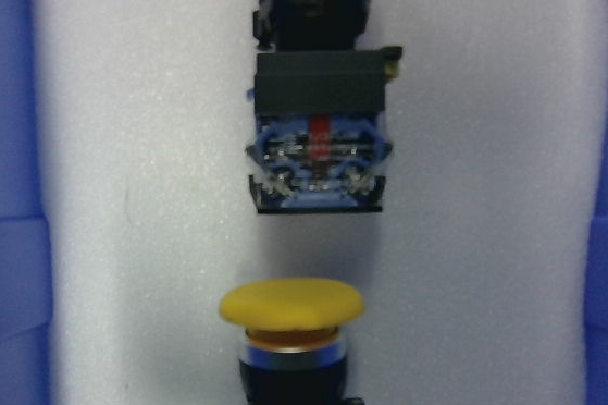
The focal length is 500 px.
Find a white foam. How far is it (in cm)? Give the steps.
Pixel: (469, 266)
Endpoints: (53, 253), (584, 253)
Size in pixels = 584 - 53 = 531 px
Real size ≈ 16.6 cm
Depth = focal length * real size / size in pixels = 500 * 16.6 / 531 = 15.6 cm
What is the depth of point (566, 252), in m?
0.156
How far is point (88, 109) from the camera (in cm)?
15.5
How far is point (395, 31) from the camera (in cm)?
15.0
